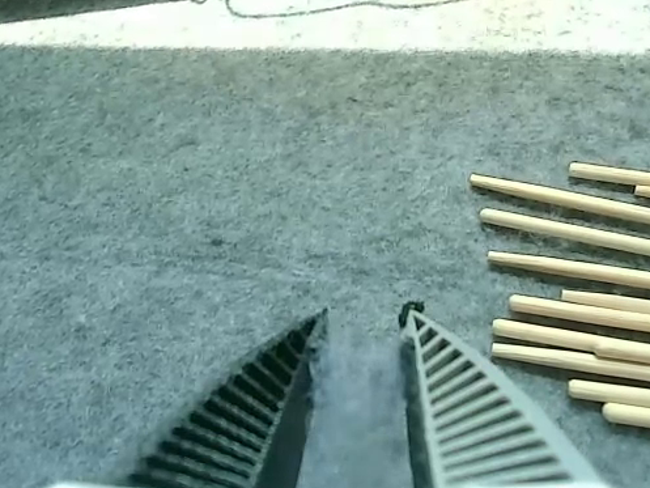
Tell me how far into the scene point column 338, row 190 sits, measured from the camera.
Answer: Approximately 25.1 centimeters.
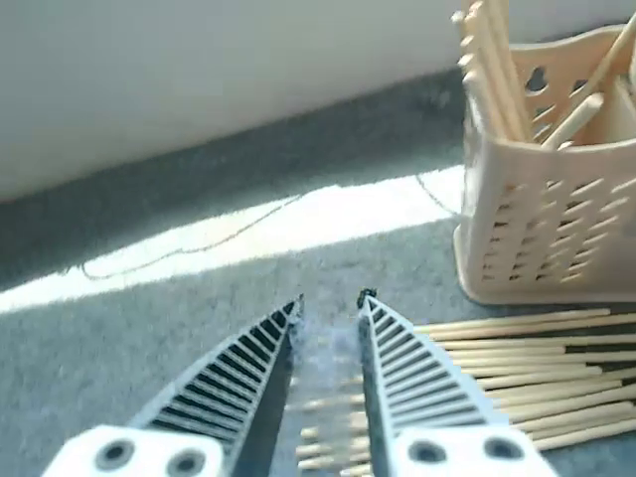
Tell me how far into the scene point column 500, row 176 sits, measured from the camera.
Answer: Approximately 20.1 centimeters.
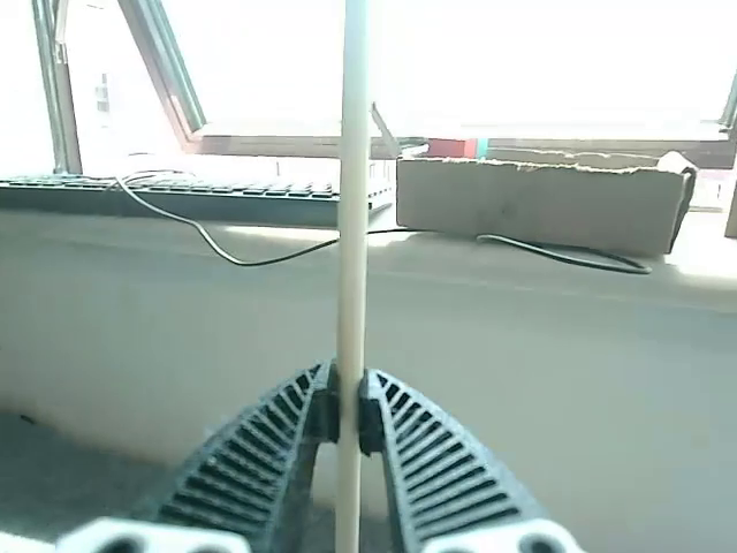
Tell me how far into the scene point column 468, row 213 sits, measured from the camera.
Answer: Approximately 34.4 centimeters.
